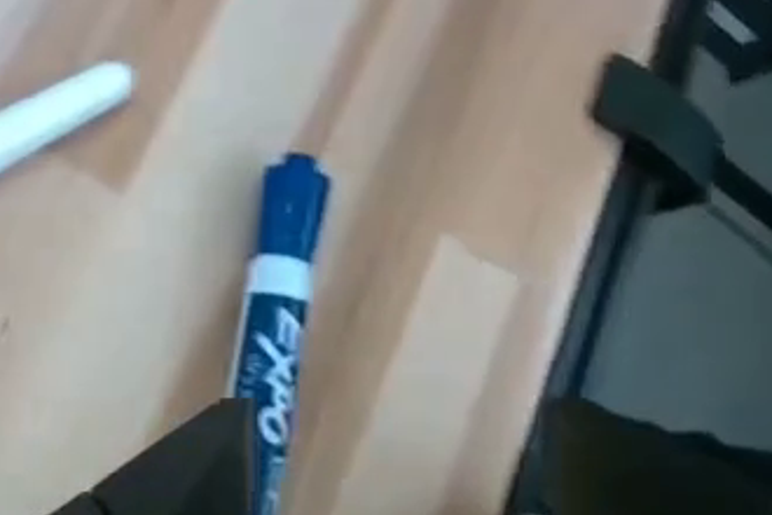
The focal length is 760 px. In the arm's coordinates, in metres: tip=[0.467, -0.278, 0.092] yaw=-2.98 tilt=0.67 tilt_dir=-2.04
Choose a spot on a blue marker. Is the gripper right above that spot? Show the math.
Blue marker: at (274, 352)
Going straight down, the gripper lands at: (219, 434)
Offset right in the picture ≈ 0.008 m
Offset up in the picture ≈ 0.020 m
Picture right, in the arm's axes = (cos(yaw), sin(yaw)) = (cos(-2.98), sin(-2.98)) = (-0.987, -0.161)
Picture up, in the arm's axes = (-sin(yaw), cos(yaw)) = (0.161, -0.987)
Move = offset right × picture right + offset up × picture up = 0.008 × (-0.987, -0.161) + 0.020 × (0.161, -0.987) = (-0.005, -0.021) m
Goal = tip + move = (0.467, -0.278) + (-0.005, -0.021) = (0.462, -0.299) m
Length of the move = √((-0.005)² + (-0.021)²) = 0.022 m
Lined up (within 0.02 m)? 0.022 ≥ 0.02, so no
